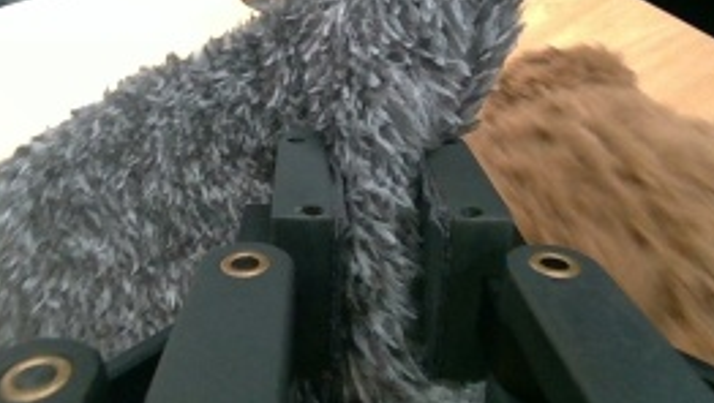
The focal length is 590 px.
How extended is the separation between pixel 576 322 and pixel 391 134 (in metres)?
0.04

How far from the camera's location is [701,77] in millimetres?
422

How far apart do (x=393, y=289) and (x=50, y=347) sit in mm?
48

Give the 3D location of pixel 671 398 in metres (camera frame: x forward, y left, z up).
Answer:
(0.055, -0.029, -0.018)

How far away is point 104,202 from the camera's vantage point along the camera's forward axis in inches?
4.31

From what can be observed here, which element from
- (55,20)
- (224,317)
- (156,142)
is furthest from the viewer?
(55,20)

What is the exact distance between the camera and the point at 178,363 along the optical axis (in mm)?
59

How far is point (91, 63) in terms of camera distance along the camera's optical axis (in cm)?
35.7

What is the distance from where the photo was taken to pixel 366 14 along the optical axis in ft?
0.34

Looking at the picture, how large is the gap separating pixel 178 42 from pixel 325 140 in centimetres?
31.6

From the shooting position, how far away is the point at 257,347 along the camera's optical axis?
6.1 cm

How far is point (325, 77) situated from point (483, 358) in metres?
0.05

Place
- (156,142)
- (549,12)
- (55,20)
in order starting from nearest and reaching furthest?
(156,142) < (55,20) < (549,12)

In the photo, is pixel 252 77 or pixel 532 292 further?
pixel 252 77

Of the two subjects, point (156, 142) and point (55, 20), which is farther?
point (55, 20)

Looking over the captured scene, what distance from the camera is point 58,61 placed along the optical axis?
0.36 meters

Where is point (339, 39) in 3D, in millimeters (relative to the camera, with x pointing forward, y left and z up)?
(104, 3, 29)

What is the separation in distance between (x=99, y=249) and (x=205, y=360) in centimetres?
5.7

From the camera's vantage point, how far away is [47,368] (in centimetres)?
6.1

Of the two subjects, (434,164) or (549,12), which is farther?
(549,12)

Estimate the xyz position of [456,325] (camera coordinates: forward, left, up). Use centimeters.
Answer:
(8.6, -1.4, -1.8)

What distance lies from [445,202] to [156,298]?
54 mm

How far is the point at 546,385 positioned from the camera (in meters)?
0.06
